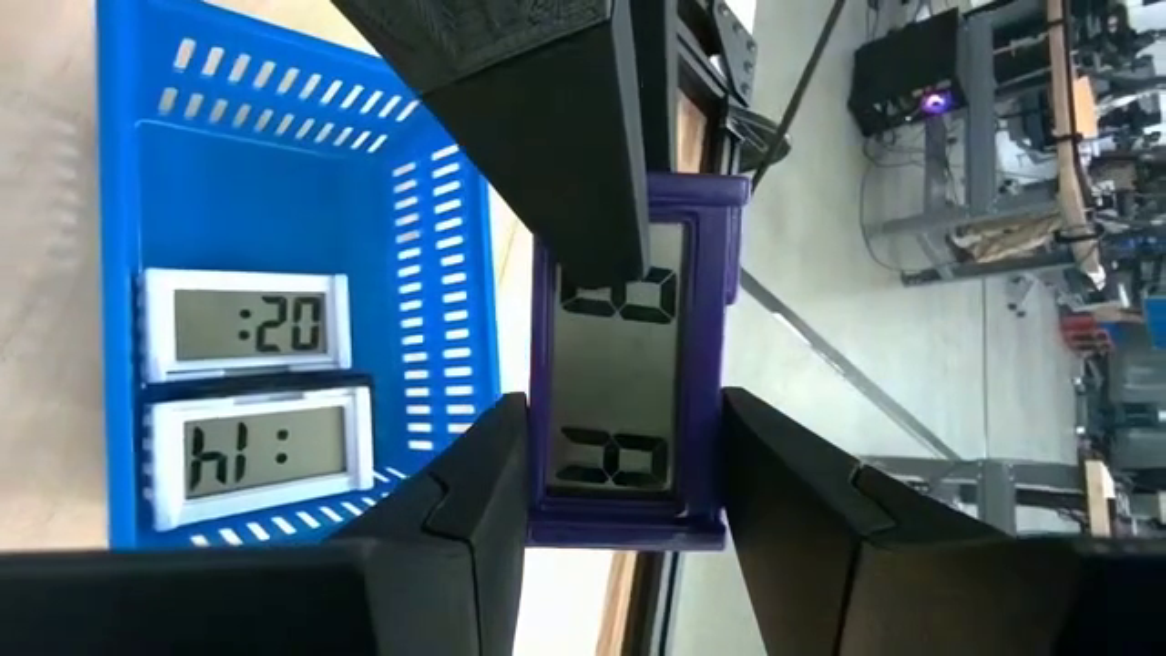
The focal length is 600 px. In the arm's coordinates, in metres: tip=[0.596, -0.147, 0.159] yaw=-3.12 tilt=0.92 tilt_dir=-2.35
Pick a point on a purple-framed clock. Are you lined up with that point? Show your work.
Purple-framed clock: pixel (627, 394)
Spot straight below the gripper: (640, 427)
Error right in the image ≈ -0.012 m
Error up in the image ≈ 0.005 m
Image right, in the arm's axes = (cos(yaw), sin(yaw)) = (cos(-3.12), sin(-3.12)) = (-1.000, -0.022)
Image up, in the arm's axes = (-sin(yaw), cos(yaw)) = (0.022, -1.000)
Move = error right × image right + error up × image up = -0.012 × (-1.000, -0.022) + 0.005 × (0.022, -1.000) = (0.012, -0.005) m
Goal = tip + move = (0.596, -0.147) + (0.012, -0.005) = (0.608, -0.152) m
Length of the move = √(0.012² + (-0.005)²) = 0.013 m
Lined up (within 0.02 m)? 0.013 < 0.02, so yes
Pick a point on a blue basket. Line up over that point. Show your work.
Blue basket: pixel (292, 205)
Spot straight below the gripper: (640, 427)
Error right in the image ≈ -0.023 m
Error up in the image ≈ 0.090 m
Image right, in the arm's axes = (cos(yaw), sin(yaw)) = (cos(-3.12), sin(-3.12)) = (-1.000, -0.022)
Image up, in the arm's axes = (-sin(yaw), cos(yaw)) = (0.022, -1.000)
Move = error right × image right + error up × image up = -0.023 × (-1.000, -0.022) + 0.090 × (0.022, -1.000) = (0.025, -0.089) m
Goal = tip + move = (0.596, -0.147) + (0.025, -0.089) = (0.621, -0.236) m
Length of the move = √(0.025² + (-0.089)²) = 0.092 m
Lined up before the move (within 0.02 m)? 0.092 ≥ 0.02, so no
